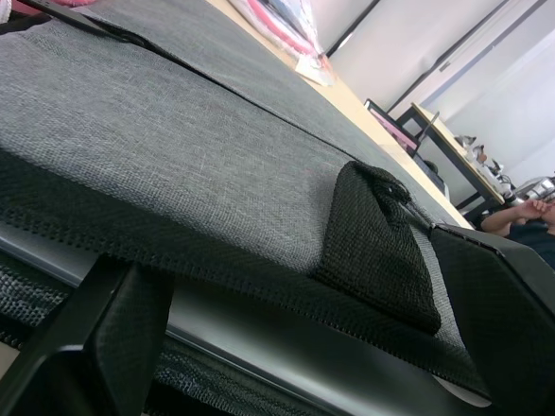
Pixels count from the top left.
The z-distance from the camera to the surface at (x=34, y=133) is 0.074m.
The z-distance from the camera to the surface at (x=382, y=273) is 0.099m.
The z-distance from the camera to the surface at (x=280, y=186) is 0.111m.
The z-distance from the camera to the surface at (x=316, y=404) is 0.097m.
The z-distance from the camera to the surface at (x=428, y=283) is 0.107m.
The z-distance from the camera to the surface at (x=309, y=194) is 0.117m.
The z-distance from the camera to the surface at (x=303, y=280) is 0.086m.
